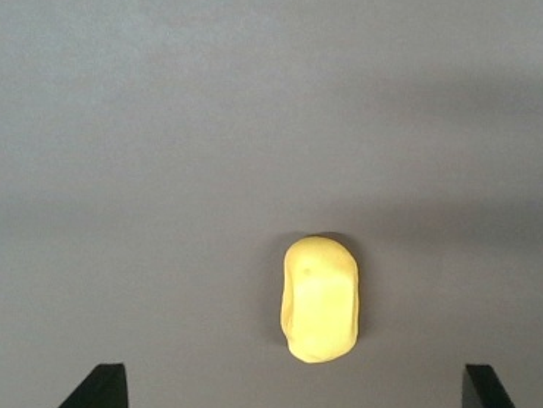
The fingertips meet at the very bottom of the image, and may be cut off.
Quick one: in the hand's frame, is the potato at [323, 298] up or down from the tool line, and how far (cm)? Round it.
down 3
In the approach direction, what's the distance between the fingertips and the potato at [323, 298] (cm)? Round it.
22
